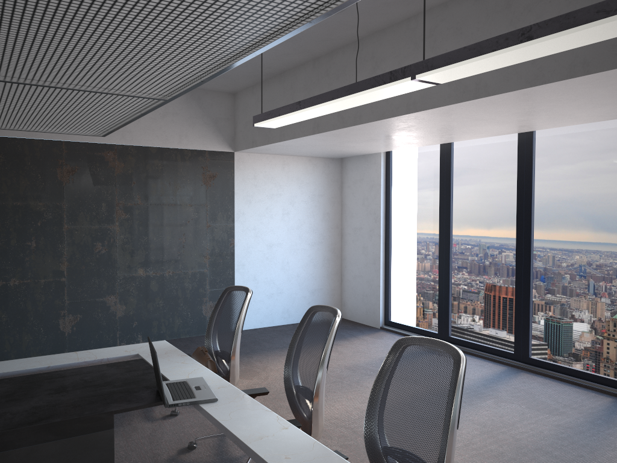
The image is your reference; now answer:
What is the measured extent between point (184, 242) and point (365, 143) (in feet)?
8.99

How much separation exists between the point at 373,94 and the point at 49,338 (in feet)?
16.5

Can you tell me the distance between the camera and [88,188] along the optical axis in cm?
651

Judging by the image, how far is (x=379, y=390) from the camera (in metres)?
2.36

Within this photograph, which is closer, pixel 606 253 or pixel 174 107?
pixel 606 253

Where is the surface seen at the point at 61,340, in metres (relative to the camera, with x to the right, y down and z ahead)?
(-2.96, 1.31, 6.40)

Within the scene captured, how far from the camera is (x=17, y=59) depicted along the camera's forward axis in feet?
7.01

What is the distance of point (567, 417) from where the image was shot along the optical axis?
14.6 ft

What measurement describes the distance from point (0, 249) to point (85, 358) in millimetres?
3311

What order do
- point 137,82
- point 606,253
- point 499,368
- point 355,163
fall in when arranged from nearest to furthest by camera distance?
point 137,82, point 606,253, point 499,368, point 355,163

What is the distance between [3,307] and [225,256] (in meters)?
2.76

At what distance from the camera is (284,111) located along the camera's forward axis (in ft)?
13.8

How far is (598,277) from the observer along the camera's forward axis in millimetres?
5175

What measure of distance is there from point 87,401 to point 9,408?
14.0 inches

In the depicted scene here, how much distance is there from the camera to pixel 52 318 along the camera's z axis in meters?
6.34

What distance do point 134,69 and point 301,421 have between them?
6.77ft

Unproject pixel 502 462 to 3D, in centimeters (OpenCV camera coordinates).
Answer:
(133, 158, 365)

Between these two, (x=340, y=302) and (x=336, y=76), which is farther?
(x=340, y=302)

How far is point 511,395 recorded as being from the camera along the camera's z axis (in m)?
4.98

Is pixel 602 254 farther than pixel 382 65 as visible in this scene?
Yes

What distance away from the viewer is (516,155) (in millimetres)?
5923

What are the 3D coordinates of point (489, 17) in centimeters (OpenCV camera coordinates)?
(130, -153, 383)

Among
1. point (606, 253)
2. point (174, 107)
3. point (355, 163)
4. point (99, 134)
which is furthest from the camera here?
point (355, 163)
